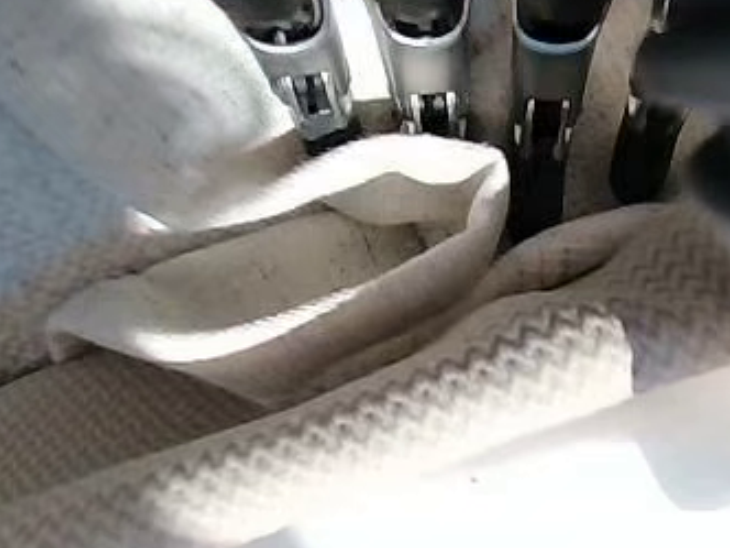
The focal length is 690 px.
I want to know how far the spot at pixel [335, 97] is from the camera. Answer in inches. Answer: Roughly 4.3 inches.
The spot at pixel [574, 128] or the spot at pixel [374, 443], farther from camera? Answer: The spot at pixel [574, 128] is farther.
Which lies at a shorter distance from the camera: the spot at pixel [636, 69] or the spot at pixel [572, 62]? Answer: The spot at pixel [636, 69].
